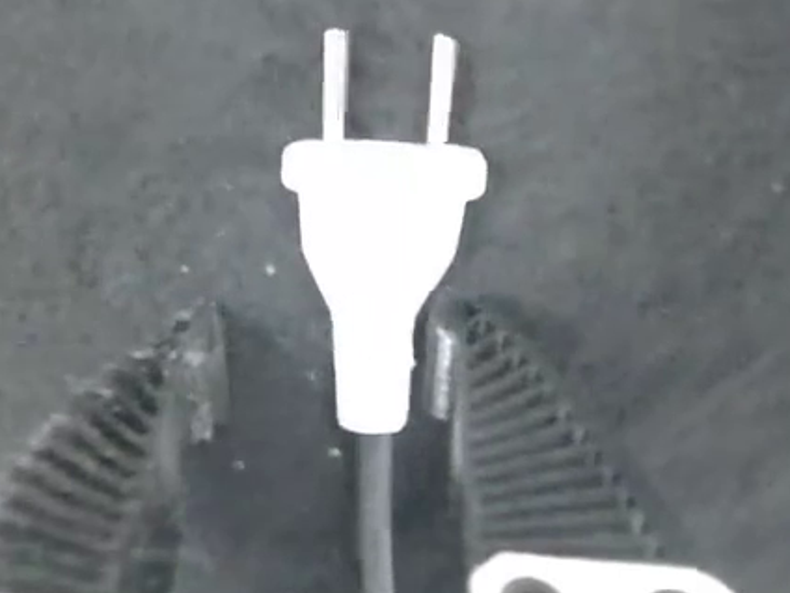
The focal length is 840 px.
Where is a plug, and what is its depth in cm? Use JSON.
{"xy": [381, 202], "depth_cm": 10.3}
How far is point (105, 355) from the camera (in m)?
0.12
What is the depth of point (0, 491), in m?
0.09
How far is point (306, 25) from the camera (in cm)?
10.6
